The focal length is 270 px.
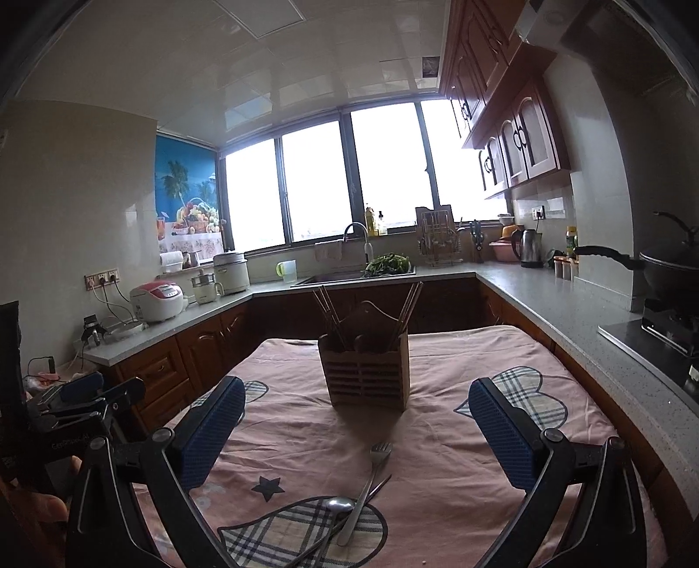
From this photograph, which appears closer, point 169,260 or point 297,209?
point 169,260

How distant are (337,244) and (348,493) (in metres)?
1.93

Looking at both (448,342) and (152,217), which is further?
(152,217)

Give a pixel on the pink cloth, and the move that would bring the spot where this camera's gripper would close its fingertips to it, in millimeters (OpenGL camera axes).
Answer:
(437, 459), offset (110, -180, -177)

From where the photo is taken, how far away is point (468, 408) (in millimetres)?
403

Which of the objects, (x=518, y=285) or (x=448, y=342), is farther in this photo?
(x=518, y=285)

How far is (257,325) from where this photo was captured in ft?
5.79

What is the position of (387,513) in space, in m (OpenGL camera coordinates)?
(0.036, -0.243, -0.233)

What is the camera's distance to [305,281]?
193.1 centimetres

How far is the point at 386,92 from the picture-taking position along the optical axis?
1755 mm

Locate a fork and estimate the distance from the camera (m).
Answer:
(379,455), 0.328 m

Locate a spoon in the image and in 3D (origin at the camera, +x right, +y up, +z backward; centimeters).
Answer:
(339,506), at (-1.9, -24.3, -24.8)

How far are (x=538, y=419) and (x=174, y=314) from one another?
1587mm

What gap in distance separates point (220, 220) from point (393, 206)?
1.68 metres

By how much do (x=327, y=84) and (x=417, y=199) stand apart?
3.940 ft

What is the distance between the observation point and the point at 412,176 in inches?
80.41

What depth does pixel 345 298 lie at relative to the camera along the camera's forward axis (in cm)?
159.3

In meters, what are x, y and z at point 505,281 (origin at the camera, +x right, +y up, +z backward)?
(0.672, 0.082, -1.071)

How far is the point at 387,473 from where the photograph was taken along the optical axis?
0.982 ft

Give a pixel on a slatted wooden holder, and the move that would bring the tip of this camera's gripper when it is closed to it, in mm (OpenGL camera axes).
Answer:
(367, 372), offset (19, -85, -313)

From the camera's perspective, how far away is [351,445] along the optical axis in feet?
1.19
